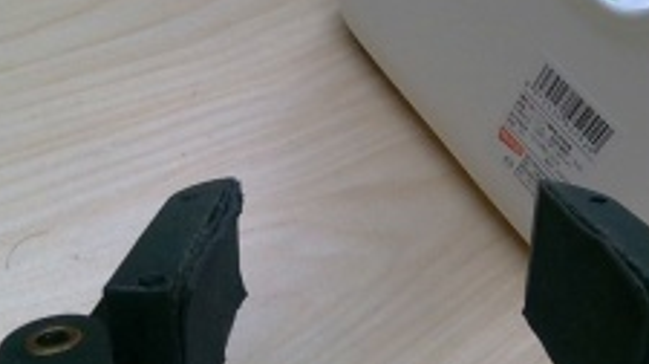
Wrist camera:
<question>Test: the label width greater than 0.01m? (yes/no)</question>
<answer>yes</answer>
